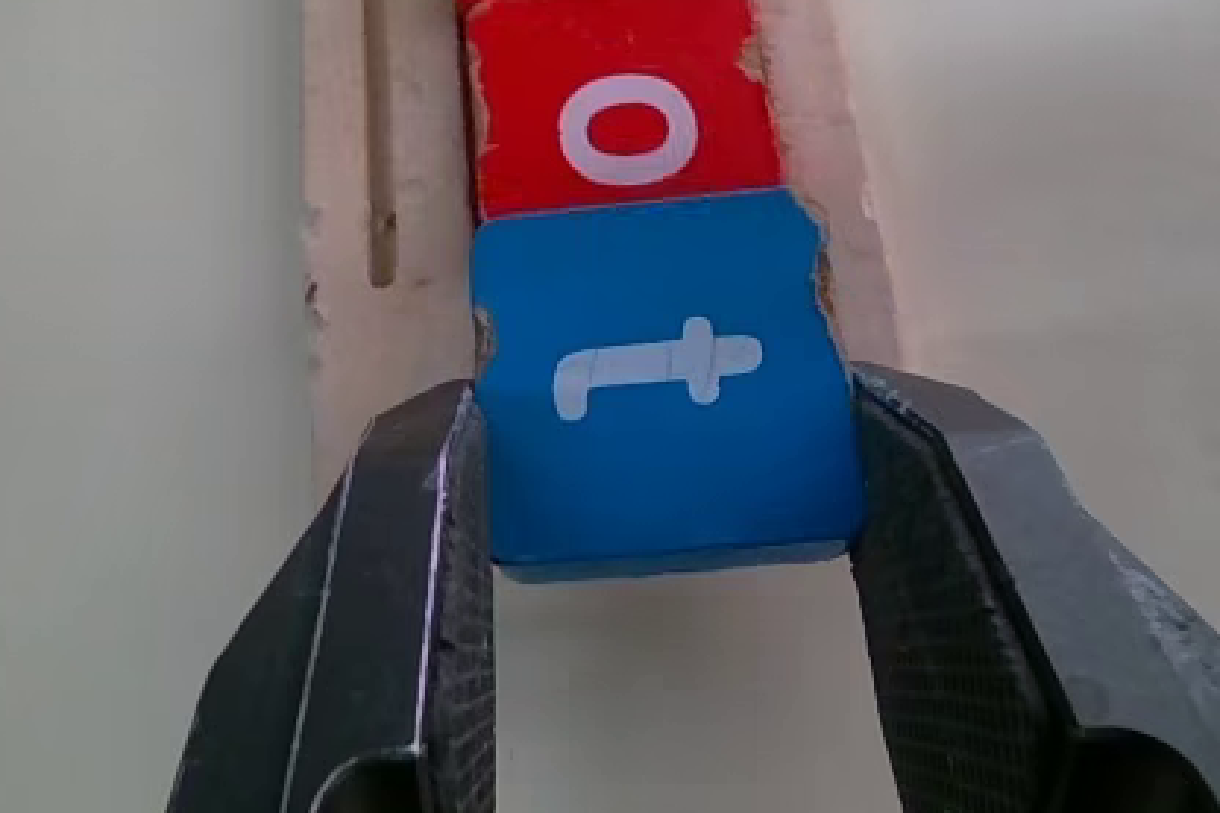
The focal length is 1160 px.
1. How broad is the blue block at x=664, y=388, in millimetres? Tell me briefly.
roughly 29 millimetres
